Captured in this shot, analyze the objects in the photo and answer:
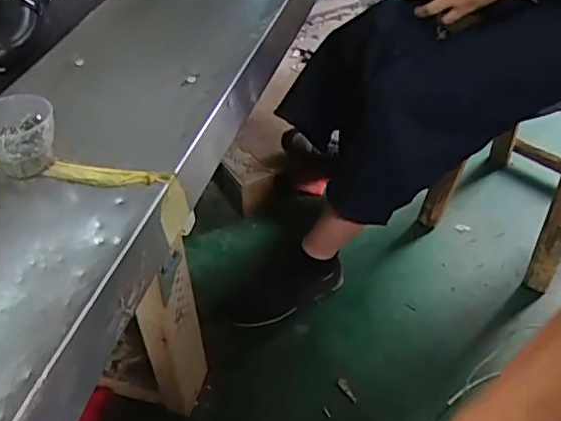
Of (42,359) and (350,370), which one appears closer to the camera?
(42,359)

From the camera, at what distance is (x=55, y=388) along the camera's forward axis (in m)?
0.384

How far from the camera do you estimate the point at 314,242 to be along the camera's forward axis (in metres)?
1.155

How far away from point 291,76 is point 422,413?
0.983m

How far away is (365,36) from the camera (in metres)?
1.005

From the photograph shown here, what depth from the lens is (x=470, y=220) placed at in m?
1.413

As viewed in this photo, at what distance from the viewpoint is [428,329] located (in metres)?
1.222

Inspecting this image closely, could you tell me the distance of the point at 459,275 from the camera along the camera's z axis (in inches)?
51.88

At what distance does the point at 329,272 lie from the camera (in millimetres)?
1260

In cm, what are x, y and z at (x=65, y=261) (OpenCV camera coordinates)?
(-15.9, 3.8, 44.7)

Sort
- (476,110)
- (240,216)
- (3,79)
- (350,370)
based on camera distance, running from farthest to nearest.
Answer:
(240,216), (350,370), (476,110), (3,79)

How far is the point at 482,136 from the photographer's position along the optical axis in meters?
1.029

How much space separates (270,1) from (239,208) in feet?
2.412

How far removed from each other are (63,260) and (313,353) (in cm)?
79.2

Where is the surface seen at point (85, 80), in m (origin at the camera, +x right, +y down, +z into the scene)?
(-0.214, -0.142, 0.660)

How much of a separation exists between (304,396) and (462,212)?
0.603 metres

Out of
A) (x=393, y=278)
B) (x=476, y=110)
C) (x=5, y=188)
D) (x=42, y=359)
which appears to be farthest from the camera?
(x=393, y=278)

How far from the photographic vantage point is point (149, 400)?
1062 millimetres

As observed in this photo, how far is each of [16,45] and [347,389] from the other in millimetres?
800

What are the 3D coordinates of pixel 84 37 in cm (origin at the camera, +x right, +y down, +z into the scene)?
(-21.6, -19.1, 66.5)

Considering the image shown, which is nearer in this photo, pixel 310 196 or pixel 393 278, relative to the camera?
pixel 393 278

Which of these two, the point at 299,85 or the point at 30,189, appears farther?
the point at 299,85

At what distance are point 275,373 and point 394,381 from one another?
0.225 metres
